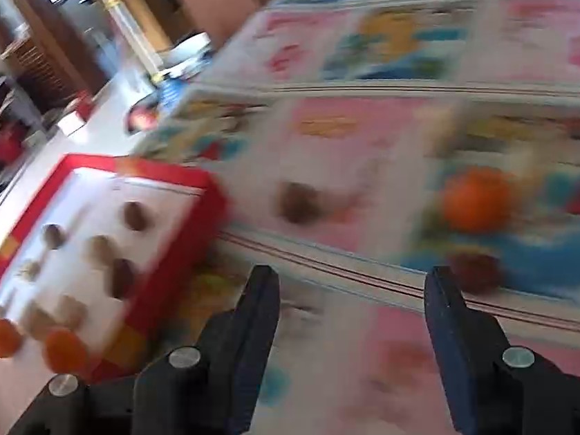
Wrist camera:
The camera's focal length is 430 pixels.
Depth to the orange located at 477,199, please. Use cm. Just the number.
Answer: 19.1
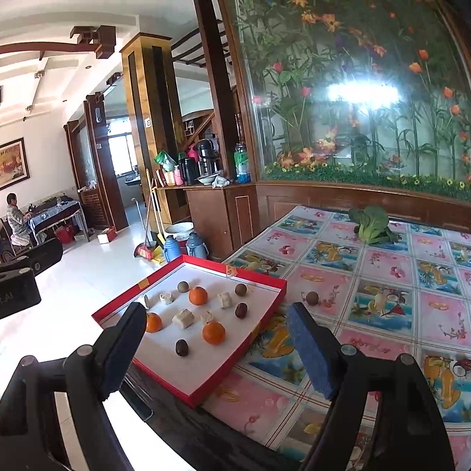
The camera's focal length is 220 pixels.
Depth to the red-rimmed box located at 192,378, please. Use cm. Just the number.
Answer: 24.9
